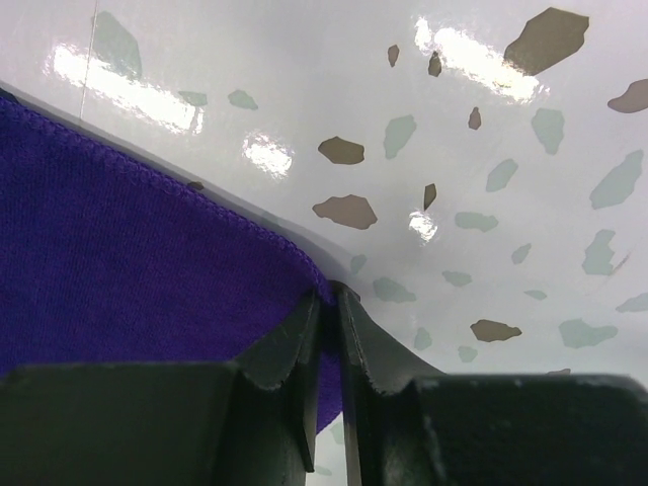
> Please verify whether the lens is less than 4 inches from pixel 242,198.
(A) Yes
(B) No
(B)
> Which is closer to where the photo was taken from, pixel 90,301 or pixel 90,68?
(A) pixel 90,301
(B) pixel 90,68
(B)
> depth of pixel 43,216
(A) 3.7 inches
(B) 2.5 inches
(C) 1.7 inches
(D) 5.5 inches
(D)
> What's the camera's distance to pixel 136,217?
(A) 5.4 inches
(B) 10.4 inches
(A)
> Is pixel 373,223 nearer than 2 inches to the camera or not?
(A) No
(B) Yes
(A)
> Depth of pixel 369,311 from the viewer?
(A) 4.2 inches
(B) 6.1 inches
(B)
